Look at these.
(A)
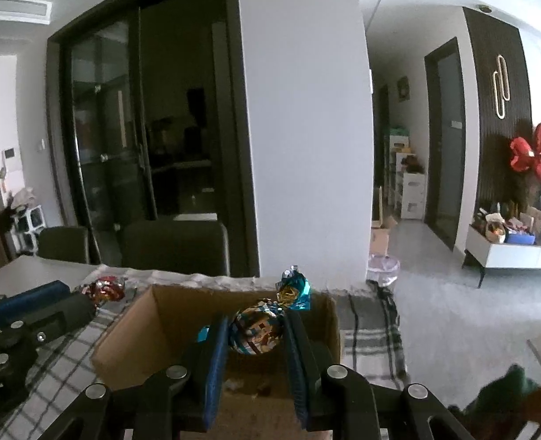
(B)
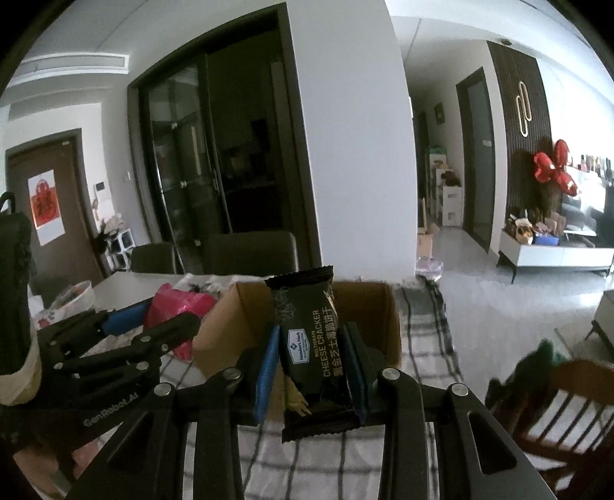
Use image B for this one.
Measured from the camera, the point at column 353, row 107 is 1.05 metres away.
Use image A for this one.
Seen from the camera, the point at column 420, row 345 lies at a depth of 1.22 metres.
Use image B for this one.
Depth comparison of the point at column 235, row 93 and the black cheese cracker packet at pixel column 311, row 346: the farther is the point at column 235, row 93.
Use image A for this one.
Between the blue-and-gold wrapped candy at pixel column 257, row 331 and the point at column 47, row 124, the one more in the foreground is the blue-and-gold wrapped candy at pixel column 257, row 331.
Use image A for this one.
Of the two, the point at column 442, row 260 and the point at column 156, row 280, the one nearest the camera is the point at column 156, row 280.
